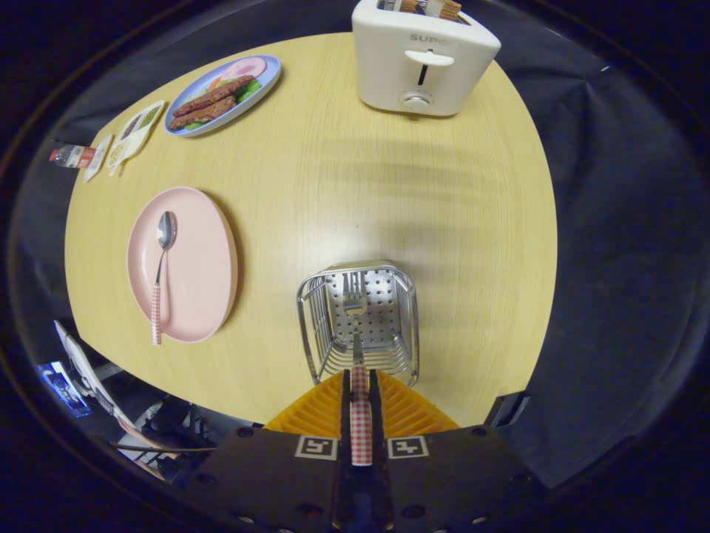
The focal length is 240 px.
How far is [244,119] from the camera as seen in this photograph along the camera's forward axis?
23.7 cm

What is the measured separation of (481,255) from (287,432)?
258 mm

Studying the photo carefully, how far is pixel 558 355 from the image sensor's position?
0.907 ft

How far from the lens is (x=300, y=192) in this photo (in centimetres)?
24.8

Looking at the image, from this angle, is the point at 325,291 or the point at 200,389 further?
the point at 200,389

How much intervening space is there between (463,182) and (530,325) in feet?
0.747

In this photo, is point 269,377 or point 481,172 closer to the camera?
point 481,172

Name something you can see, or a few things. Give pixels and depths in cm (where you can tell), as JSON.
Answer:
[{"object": "wire cutlery holder", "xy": [361, 318]}, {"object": "pink plate", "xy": [198, 266], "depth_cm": 25.3}, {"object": "spoon", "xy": [165, 230]}, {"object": "white toaster", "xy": [420, 59]}]

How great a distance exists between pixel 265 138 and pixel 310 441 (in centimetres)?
32.6

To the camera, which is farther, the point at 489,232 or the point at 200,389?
the point at 200,389

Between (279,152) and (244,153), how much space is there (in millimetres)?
50

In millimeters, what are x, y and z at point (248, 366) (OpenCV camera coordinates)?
(-146, 153, 271)

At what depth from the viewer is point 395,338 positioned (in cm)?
24.9

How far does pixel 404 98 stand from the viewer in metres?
0.179

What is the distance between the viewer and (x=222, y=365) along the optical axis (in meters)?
0.271

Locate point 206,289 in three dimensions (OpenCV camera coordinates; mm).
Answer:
(-186, 32, 255)

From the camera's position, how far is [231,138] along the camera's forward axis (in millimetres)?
241

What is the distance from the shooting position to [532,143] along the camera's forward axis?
0.217 metres
